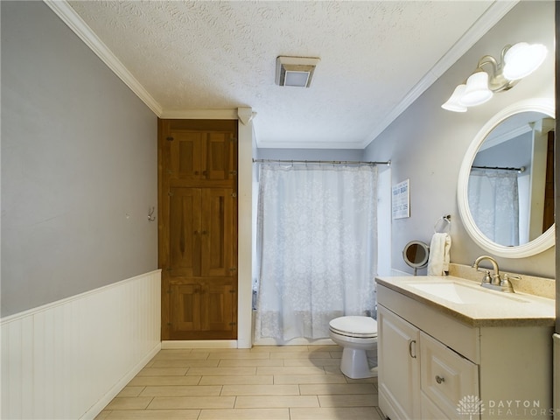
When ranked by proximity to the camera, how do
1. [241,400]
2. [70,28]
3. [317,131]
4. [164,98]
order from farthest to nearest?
1. [317,131]
2. [164,98]
3. [241,400]
4. [70,28]

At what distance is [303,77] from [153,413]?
2.51 meters

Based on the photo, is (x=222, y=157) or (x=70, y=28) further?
(x=222, y=157)

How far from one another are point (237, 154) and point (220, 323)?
66.9 inches

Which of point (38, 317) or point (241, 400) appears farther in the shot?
point (241, 400)

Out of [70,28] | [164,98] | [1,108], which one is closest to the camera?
[1,108]

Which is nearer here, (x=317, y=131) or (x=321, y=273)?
(x=321, y=273)

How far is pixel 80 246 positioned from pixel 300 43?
180 cm

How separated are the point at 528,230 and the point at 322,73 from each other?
161 centimetres

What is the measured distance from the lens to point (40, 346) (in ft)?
4.35

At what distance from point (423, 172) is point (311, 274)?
1387 millimetres

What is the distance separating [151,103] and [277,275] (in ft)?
6.69

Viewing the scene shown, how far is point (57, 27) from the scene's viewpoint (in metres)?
1.45

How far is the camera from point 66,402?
1474 mm

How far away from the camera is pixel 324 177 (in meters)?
2.84

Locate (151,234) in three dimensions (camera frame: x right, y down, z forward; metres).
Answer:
(-1.19, 0.22, 2.57)

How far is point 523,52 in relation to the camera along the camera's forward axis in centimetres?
123

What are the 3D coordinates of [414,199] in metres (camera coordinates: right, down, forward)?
(1.13, -0.09, 2.34)

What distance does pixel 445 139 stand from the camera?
6.25 ft

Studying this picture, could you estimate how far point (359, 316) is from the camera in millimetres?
2623

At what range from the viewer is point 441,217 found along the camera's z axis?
1927mm

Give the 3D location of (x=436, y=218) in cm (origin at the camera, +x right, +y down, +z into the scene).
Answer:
(112, 6, 199)

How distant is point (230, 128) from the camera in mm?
2809
